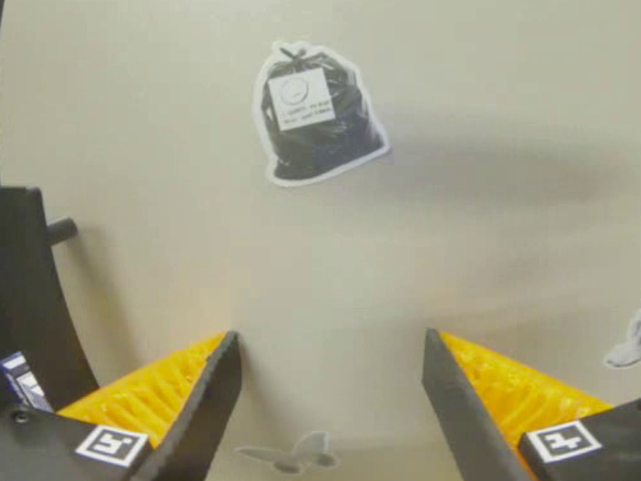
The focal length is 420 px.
> Along the viewing direction, how far away is the shoe cabinet door at (410,14)?
12.1 centimetres
> Let me know the depth of the point at (174,41).
12.7 centimetres
> depth from camera for the point at (308,347)
15.8 centimetres
> Find the distance between the point at (326,248) and the camera.
14.6 centimetres
> Could you estimate how far the point at (424,229) is from the camera?
14.2 centimetres
